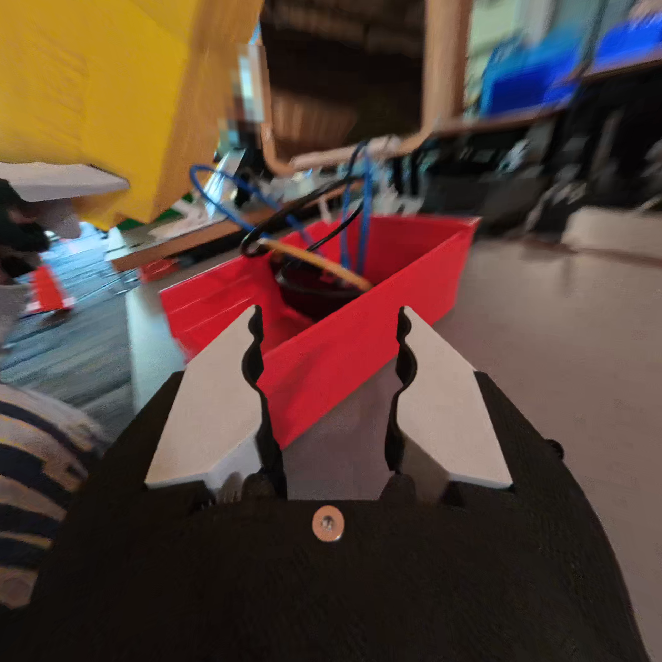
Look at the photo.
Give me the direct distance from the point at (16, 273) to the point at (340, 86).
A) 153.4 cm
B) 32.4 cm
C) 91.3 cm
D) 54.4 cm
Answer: D)
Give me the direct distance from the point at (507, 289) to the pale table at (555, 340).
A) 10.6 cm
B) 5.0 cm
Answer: A)
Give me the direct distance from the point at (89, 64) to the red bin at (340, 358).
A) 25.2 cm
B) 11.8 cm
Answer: A)
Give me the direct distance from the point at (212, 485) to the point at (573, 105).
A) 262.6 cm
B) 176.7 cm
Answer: B)
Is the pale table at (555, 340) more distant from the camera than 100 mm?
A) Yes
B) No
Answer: A)
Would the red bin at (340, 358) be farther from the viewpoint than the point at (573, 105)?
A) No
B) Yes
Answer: A)
